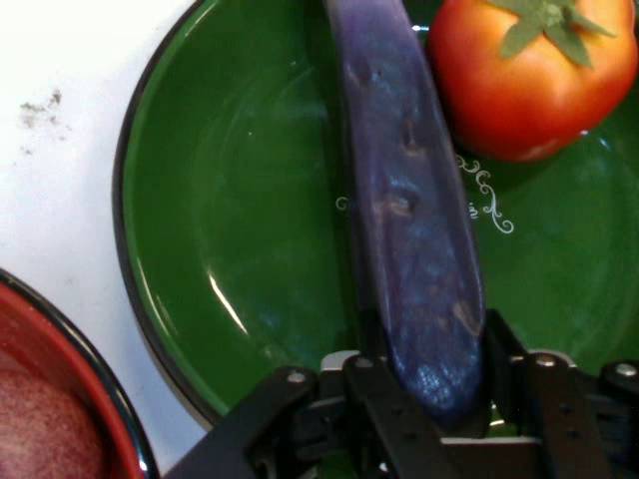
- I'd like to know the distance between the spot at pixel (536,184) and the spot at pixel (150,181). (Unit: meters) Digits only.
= 0.15
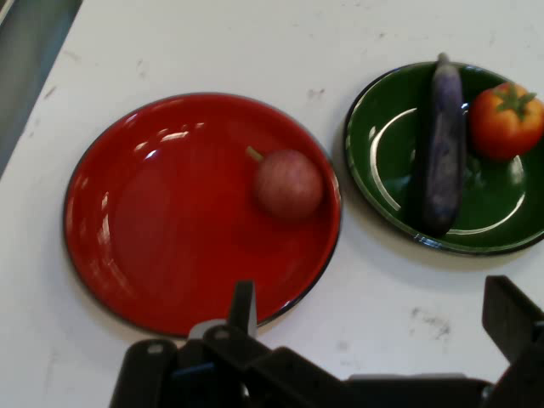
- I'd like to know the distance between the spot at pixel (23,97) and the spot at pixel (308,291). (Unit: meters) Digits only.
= 0.45
